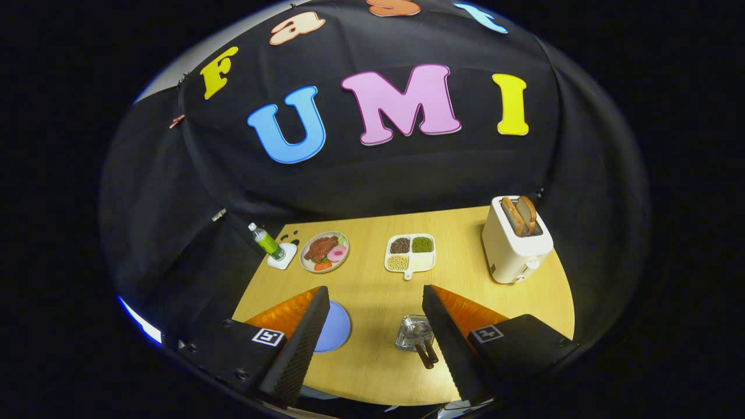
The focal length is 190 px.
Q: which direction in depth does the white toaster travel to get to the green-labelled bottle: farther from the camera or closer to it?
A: Farther.
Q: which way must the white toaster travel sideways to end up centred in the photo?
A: Left.
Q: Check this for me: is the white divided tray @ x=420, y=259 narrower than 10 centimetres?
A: Nope.
